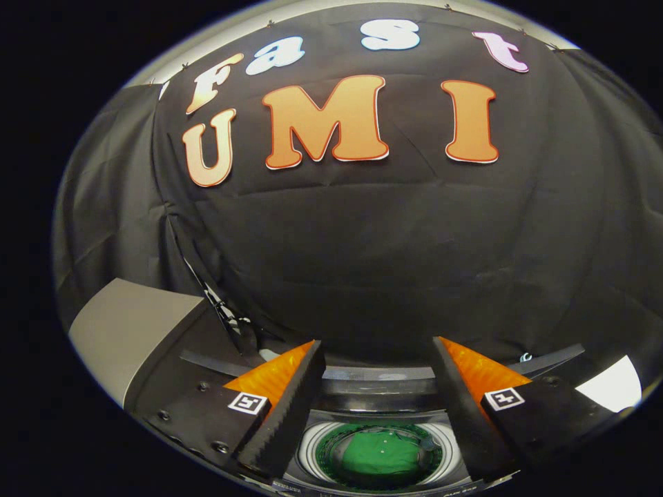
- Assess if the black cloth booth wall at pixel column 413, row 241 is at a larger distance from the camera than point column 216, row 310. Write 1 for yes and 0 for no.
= 0
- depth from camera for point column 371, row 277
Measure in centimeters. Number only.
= 77.2
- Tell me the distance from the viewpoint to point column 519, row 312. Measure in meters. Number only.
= 0.645
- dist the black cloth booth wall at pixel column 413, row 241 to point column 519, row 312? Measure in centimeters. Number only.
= 58.7
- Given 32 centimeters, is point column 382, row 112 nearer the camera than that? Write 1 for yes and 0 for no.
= 0
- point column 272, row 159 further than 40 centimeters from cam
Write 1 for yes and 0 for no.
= 1
